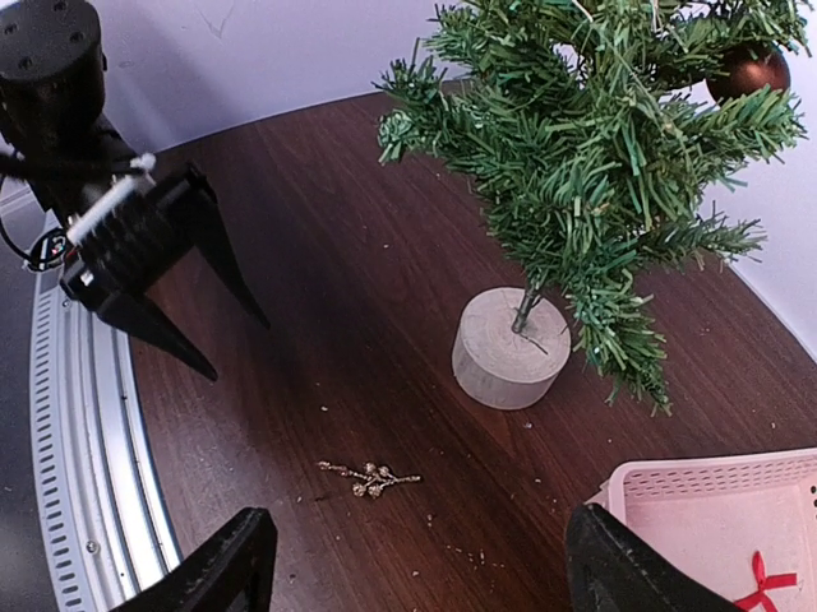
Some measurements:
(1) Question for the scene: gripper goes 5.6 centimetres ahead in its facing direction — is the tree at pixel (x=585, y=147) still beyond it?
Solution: Yes
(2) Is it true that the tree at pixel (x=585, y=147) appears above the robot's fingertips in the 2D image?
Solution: Yes
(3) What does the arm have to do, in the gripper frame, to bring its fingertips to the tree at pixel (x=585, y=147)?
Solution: 5.5 centimetres to the right, 8.2 centimetres up, 7.8 centimetres forward
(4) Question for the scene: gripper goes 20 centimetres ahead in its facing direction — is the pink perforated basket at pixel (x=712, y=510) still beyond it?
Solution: No
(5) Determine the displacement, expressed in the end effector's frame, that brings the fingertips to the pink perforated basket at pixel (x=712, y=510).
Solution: 25.9 centimetres to the right, 19.5 centimetres down, 12.8 centimetres forward
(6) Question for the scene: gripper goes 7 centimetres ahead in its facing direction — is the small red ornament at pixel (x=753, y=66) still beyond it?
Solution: Yes
